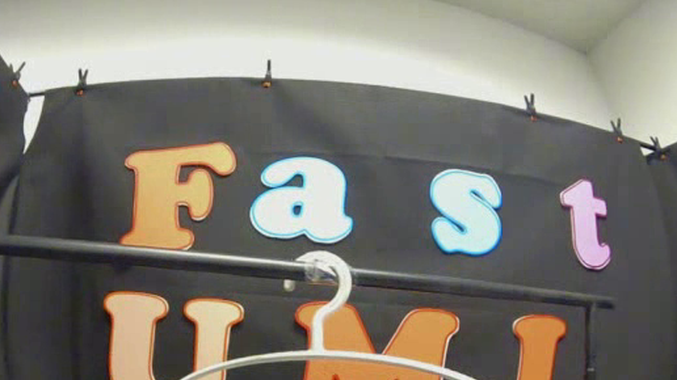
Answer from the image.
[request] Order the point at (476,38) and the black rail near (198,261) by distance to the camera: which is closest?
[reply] the black rail near (198,261)
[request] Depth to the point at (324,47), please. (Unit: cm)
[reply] 150.6 cm
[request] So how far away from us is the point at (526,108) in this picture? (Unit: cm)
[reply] 133.3 cm
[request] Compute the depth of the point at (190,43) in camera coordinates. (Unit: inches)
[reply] 49.8 in
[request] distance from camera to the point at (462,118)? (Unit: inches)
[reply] 48.2 in
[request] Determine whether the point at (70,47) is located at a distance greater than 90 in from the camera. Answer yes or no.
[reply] no
